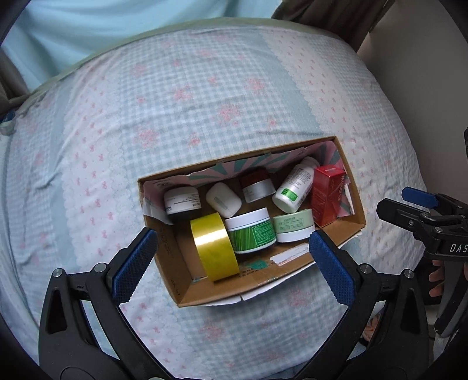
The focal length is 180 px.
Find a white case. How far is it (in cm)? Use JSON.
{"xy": [224, 199], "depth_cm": 29.4}
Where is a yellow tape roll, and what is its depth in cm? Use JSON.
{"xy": [215, 247], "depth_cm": 20.6}
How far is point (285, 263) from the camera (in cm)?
22.8
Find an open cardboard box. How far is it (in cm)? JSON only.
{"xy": [187, 281], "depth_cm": 23.9}
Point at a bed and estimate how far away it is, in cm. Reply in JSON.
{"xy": [205, 102], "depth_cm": 34.7}
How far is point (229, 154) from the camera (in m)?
0.330
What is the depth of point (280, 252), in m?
0.263
